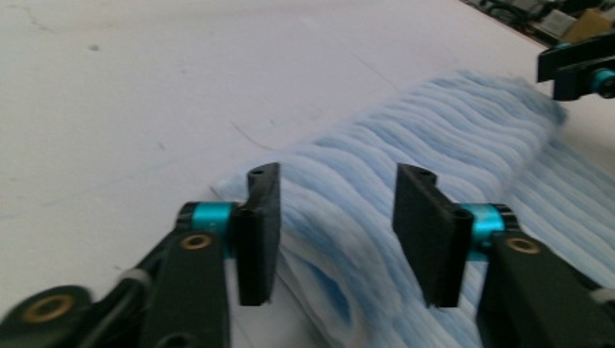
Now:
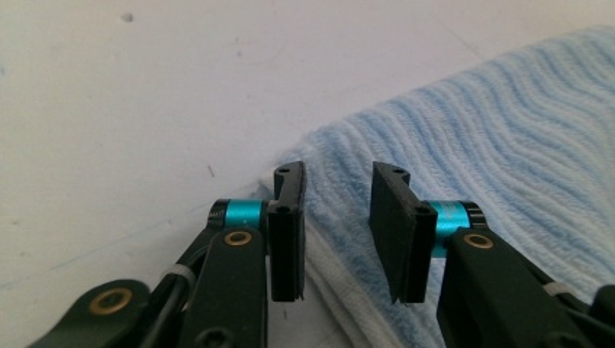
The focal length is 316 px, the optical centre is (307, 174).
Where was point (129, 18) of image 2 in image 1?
[95, 48]
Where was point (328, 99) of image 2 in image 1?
[253, 101]
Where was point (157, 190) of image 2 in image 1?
[120, 159]
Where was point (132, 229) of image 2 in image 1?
[102, 182]
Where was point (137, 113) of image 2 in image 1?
[103, 111]
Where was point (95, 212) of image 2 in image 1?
[73, 172]
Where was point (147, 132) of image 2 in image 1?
[112, 123]
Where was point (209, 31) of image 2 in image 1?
[160, 56]
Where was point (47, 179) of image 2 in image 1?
[35, 152]
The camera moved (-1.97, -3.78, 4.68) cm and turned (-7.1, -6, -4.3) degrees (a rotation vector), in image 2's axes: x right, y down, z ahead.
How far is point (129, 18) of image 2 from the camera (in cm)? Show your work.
Match in image 1: (95, 48)
Lens distortion: small
Without the rotation = (95, 48) rotated by (7.1, 6, 4.3) degrees = (140, -5)
Parallax in y = -5 - 18 = -23 px
Pixels from centre = -5 - 174 = -179 px
Depth = (focal length * move down - pixels from centre * move ahead) / parallax = (316 * (-3.78) - (-179) * 4.68) / (-23) = (-1194.48 - (-837.72)) / (-23) = -356.76 / (-23) = 15.5 cm
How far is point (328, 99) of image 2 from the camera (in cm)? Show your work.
Match in image 1: (253, 101)
Lens distortion: small
Without the rotation = (253, 101) rotated by (7.1, 6, 4.3) degrees = (292, 57)
Parallax in y = 57 - 99 = -42 px
Pixels from centre = 57 - 174 = -117 px
Depth = (focal length * move down - pixels from centre * move ahead) / parallax = (316 * (-3.78) - (-117) * 4.68) / (-42) = (-1194.48 - (-547.56)) / (-42) = -646.92 / (-42) = 15.4 cm
